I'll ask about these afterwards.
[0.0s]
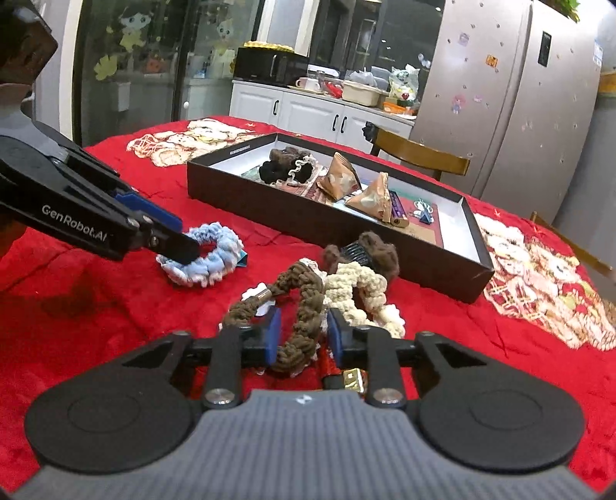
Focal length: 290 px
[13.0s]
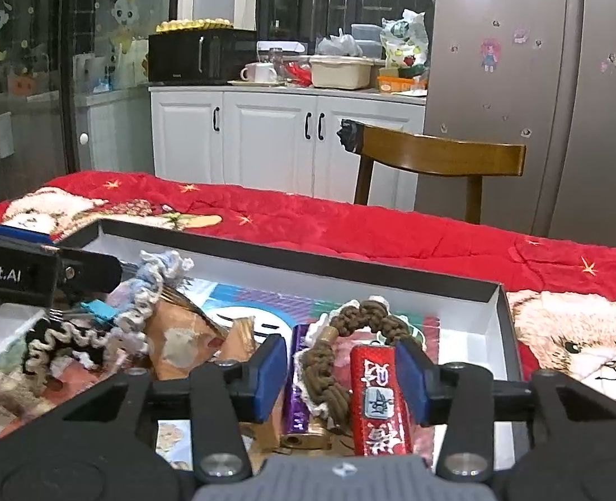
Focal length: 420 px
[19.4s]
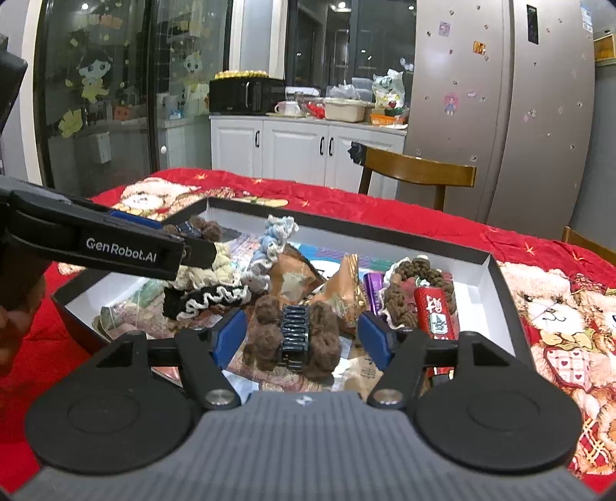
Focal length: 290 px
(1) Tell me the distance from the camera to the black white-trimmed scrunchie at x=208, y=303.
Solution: Roughly 17.3 cm from the viewpoint.
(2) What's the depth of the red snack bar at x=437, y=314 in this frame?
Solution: I'd estimate 17.4 cm.
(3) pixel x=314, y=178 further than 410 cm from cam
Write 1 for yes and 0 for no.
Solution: 0
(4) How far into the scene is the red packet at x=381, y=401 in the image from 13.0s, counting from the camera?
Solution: Maybe 17.2 cm.
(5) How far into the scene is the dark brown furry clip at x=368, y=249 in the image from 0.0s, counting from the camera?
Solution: 21.2 cm, roughly.
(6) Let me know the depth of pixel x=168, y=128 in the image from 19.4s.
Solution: 170.1 cm, roughly.
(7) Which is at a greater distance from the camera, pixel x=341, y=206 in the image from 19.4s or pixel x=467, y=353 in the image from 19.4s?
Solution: Pixel x=341, y=206 in the image from 19.4s is deeper.
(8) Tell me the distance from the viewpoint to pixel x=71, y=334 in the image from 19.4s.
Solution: 15.7 cm from the camera.
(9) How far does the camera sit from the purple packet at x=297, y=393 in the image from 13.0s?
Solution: I'd say 18.9 cm.
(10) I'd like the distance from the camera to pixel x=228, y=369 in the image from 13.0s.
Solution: Pixel x=228, y=369 in the image from 13.0s sits about 9.6 cm away.
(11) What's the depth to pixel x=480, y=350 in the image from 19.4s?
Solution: 7.4 cm, roughly.
